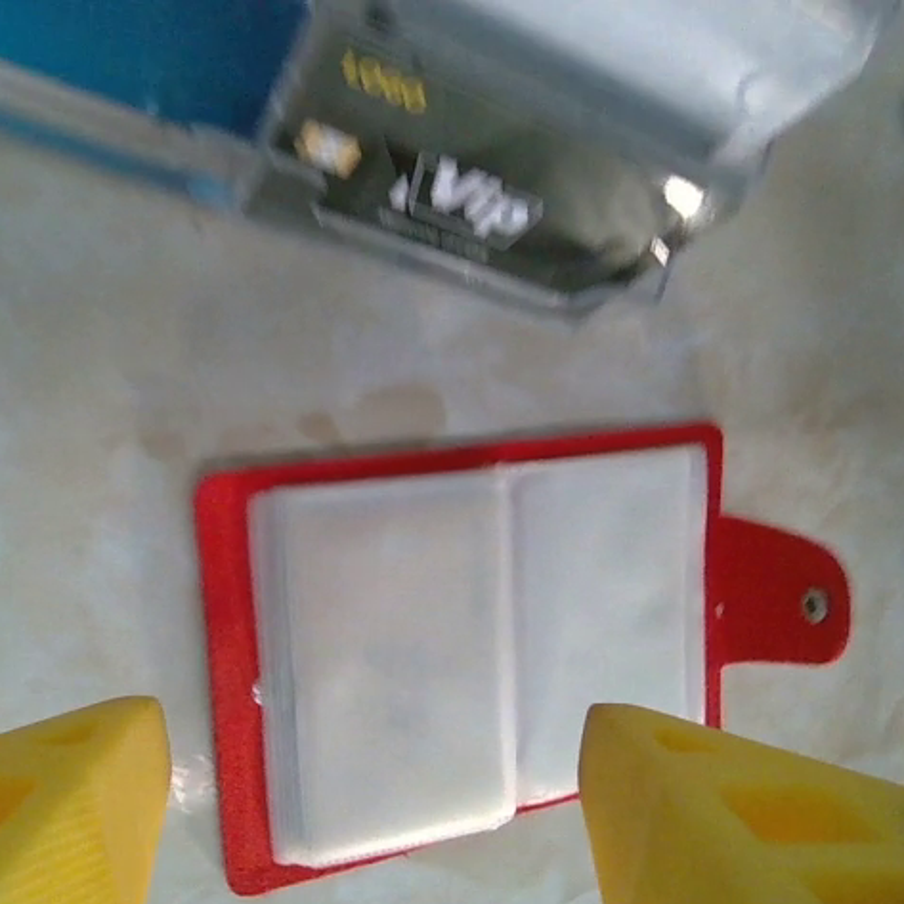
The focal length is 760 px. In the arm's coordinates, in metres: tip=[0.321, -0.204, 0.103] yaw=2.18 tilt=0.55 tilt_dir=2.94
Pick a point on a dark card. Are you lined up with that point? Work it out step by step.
Dark card: at (429, 209)
Where the gripper would land: (217, 581)
Offset right in the image ≈ 0.041 m
Offset up in the image ≈ 0.083 m
Image right, in the arm's axes = (cos(yaw), sin(yaw)) = (cos(2.18), sin(2.18)) = (-0.572, 0.820)
Image up, in the arm's axes = (-sin(yaw), cos(yaw)) = (-0.820, -0.572)
Move = offset right × image right + offset up × image up = 0.041 × (-0.572, 0.820) + 0.083 × (-0.820, -0.572) = (-0.092, -0.014) m
New position = tip + move = (0.321, -0.204) + (-0.092, -0.014) = (0.229, -0.218) m
Distance to move = √((-0.092)² + (-0.014)²) = 0.093 m
Lined up (within 0.02 m)? 0.093 ≥ 0.02, so no
